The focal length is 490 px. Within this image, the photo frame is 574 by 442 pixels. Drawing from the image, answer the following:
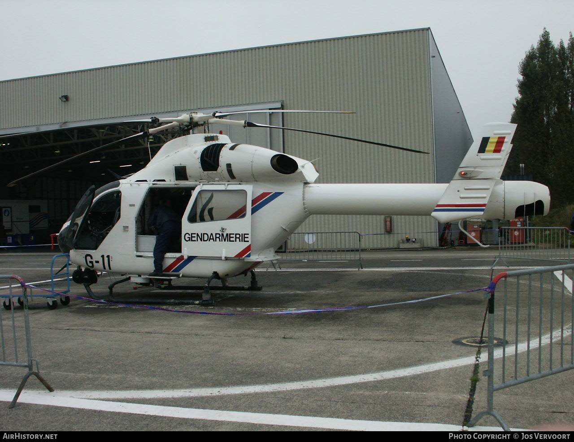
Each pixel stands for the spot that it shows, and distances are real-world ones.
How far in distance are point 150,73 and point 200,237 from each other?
20588mm

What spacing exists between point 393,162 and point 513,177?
13360 millimetres

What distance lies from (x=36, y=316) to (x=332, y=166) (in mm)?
18104

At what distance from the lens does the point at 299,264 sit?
17.5 metres

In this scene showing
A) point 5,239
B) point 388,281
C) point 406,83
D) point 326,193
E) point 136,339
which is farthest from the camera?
point 5,239

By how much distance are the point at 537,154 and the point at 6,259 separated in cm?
4399

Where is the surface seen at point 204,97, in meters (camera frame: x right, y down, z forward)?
(-4.44, -6.64, 26.66)

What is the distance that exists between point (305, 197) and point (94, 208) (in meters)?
4.53

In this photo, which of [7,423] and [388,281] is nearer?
[7,423]

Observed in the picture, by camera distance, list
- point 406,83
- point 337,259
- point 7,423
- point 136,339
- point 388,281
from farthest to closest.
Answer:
1. point 406,83
2. point 337,259
3. point 388,281
4. point 136,339
5. point 7,423

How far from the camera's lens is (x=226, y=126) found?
83.4 feet

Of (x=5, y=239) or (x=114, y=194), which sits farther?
(x=5, y=239)

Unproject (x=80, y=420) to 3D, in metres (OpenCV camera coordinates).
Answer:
(-1.79, 1.73, 4.29)

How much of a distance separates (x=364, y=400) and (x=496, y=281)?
5.18 feet

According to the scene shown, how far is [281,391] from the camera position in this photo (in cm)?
482

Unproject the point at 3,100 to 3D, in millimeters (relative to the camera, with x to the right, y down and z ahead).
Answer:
(-17245, -7293, 30031)

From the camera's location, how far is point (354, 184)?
9.08 meters

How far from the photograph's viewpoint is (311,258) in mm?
18016

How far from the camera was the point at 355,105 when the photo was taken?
24.8 metres

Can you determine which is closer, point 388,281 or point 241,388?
point 241,388

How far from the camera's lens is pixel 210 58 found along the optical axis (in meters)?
26.4

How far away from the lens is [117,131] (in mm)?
27188

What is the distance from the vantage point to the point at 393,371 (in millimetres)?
5277
